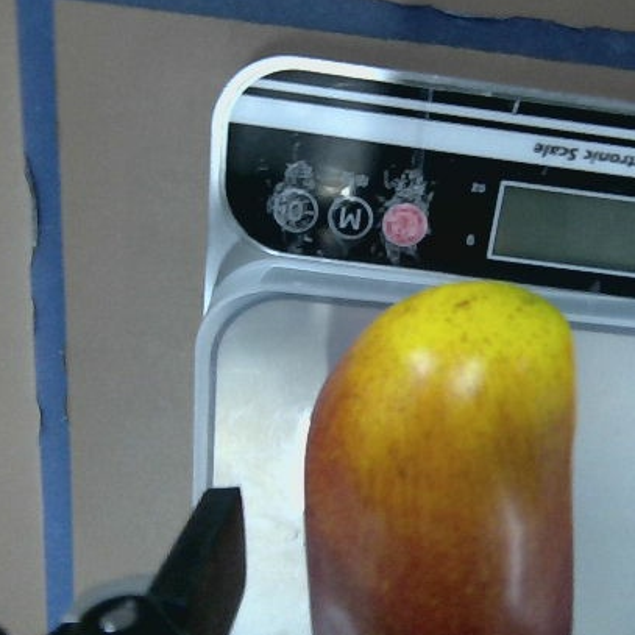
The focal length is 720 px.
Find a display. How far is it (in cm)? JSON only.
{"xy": [546, 225], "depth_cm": 19.0}
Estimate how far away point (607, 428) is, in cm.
19.5
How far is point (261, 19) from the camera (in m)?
0.191
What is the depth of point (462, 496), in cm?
14.0
